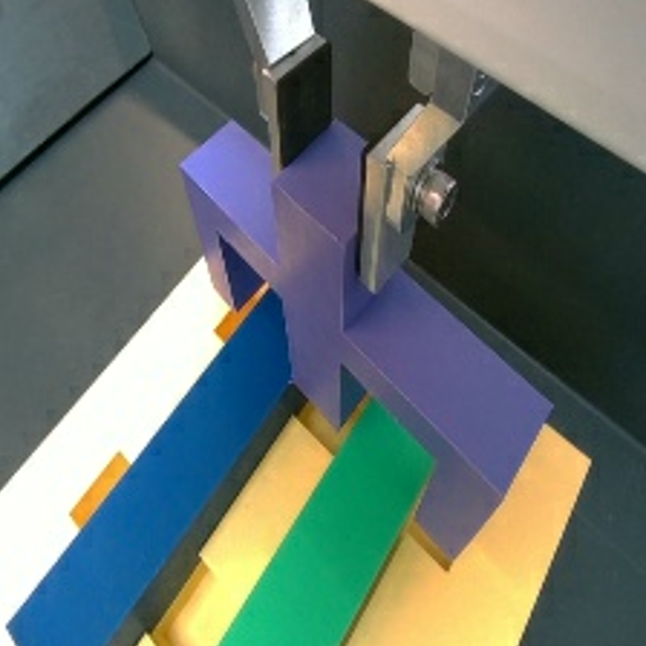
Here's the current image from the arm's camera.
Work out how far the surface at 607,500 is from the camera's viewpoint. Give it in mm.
around 272 mm
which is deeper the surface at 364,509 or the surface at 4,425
the surface at 4,425
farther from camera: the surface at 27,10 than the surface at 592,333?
yes
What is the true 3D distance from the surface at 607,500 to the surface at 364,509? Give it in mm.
around 172 mm
